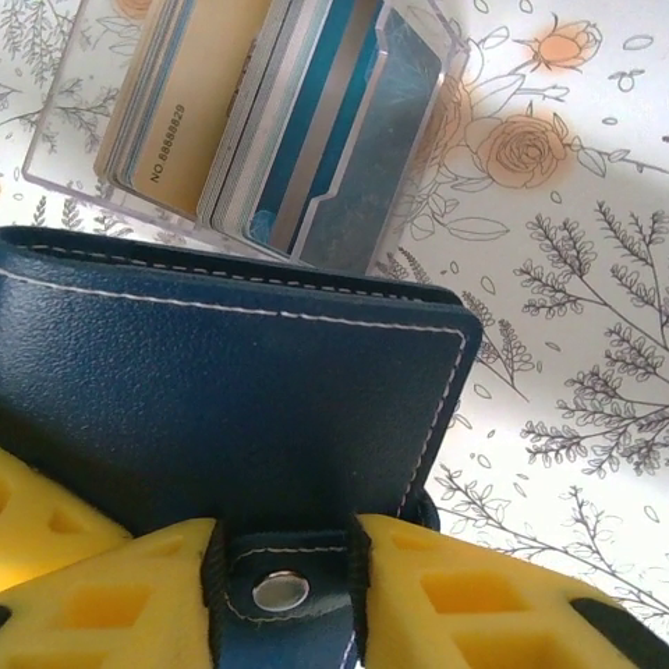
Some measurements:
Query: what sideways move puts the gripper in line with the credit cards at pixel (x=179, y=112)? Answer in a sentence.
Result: The lateral offset of the credit cards at pixel (x=179, y=112) from the gripper fingertips is 3.1 cm left.
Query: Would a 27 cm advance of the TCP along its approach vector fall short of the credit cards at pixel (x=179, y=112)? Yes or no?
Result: no
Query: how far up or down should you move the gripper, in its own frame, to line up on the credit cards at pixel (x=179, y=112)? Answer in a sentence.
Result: The vertical component of the credit cards at pixel (x=179, y=112)'s offset from the gripper axis, in the wrist image, is 6.3 cm up.
